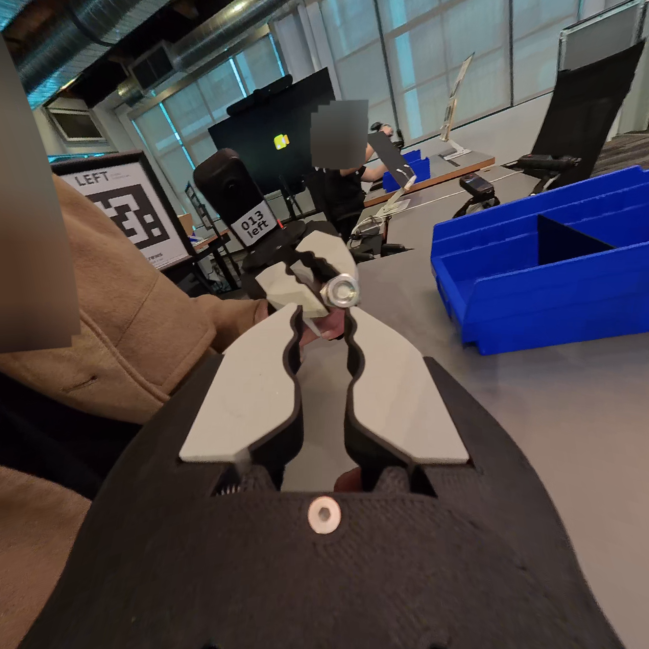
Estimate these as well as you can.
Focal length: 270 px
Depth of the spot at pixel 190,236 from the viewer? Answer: 273cm
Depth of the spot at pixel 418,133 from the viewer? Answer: 427cm
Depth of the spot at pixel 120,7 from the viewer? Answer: 248cm
